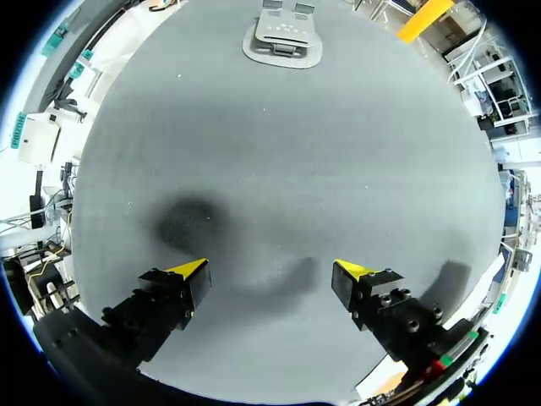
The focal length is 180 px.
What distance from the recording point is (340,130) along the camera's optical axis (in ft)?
0.46

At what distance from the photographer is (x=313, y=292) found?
14.2cm

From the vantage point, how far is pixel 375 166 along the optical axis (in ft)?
0.47

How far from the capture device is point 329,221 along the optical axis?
0.463ft

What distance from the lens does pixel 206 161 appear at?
0.437ft

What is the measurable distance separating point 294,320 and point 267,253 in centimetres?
7.8

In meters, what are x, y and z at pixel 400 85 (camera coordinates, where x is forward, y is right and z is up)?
(0.146, 0.161, 0.141)

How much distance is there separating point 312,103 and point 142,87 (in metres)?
0.18

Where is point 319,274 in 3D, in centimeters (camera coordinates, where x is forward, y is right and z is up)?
(14.2, 4.1, -6.6)

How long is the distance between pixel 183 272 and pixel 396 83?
0.920 ft

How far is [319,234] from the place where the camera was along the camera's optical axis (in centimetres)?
14.1

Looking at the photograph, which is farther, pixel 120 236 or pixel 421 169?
pixel 421 169

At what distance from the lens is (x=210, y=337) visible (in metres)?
0.14

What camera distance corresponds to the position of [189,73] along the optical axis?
0.13 metres

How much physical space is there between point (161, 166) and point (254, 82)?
0.11 meters
